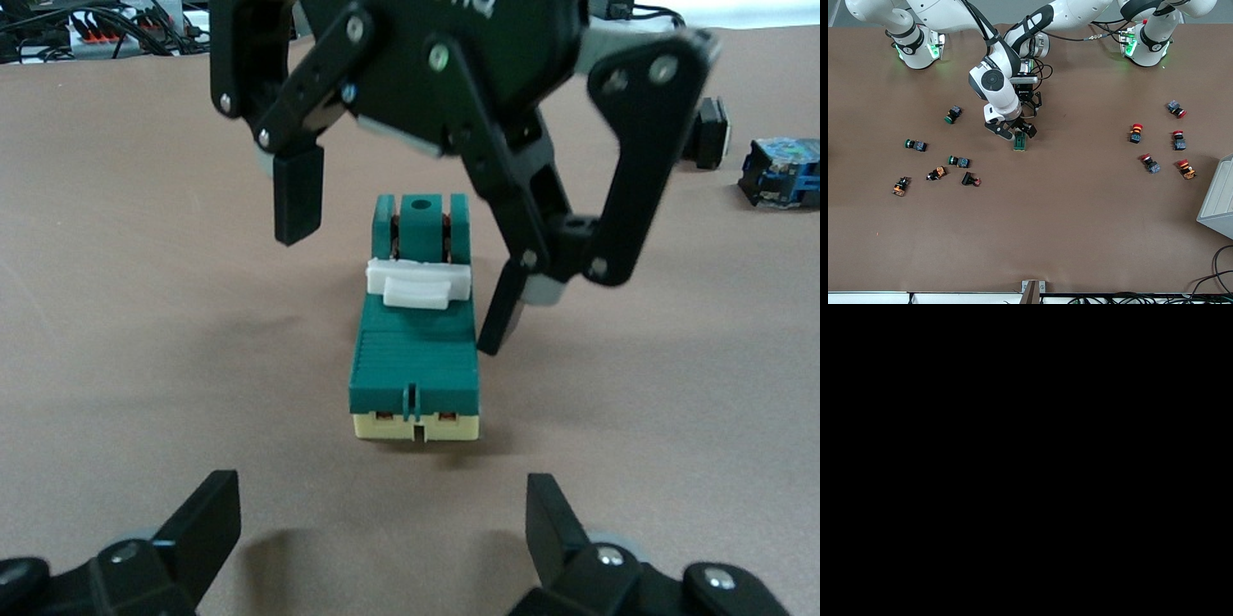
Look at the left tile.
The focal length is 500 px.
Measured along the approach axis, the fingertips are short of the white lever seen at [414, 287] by 2.0 cm.
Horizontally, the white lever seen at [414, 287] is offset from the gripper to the right.
